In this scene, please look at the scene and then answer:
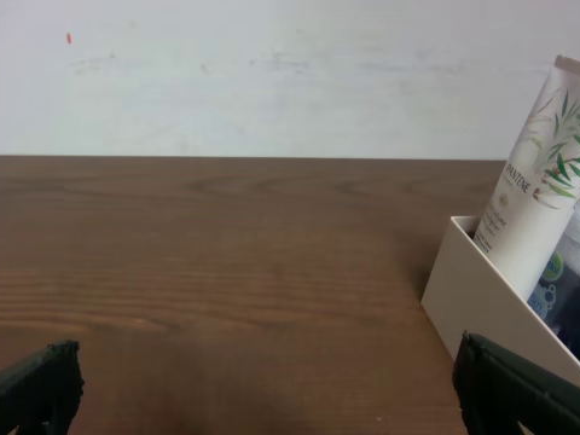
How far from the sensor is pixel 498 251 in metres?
0.269

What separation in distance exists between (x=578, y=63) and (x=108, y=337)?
14.22 inches

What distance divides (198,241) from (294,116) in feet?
0.870

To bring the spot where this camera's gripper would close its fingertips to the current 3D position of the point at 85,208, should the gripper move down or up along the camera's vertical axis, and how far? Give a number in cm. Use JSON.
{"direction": "up", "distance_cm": 4.5}

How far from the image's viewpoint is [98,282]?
0.347 meters

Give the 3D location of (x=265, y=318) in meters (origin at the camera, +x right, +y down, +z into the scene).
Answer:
(-0.021, 0.084, 0.328)

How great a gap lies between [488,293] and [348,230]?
7.95 inches

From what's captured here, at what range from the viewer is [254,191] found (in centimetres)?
51.5

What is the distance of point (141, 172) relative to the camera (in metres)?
0.541

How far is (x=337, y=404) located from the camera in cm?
26.7

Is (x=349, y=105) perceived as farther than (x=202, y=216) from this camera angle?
Yes

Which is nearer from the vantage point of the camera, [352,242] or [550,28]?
[352,242]

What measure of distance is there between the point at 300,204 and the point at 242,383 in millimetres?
263

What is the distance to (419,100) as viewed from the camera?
0.596 metres

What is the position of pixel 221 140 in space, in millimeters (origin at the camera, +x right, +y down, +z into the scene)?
(-105, -116, 589)

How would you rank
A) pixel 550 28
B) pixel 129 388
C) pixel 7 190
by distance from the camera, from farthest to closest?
pixel 550 28 → pixel 7 190 → pixel 129 388

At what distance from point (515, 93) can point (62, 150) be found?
68.7 centimetres

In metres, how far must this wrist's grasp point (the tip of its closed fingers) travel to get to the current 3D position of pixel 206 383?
0.200

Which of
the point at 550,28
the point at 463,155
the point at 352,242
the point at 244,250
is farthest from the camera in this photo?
the point at 463,155

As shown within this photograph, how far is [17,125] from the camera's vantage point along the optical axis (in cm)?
53.6

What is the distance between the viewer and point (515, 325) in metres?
0.241

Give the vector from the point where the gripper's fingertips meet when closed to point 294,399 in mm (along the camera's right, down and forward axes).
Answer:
(11, 90, 172)

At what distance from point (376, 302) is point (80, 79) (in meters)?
0.478

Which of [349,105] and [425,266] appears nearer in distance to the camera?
[425,266]

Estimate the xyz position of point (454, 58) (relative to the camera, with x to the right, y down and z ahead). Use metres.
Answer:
(0.231, -0.224, 0.569)

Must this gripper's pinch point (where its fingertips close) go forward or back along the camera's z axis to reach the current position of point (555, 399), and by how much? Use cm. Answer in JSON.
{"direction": "back", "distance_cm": 2.7}

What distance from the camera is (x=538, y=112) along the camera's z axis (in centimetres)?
26.0
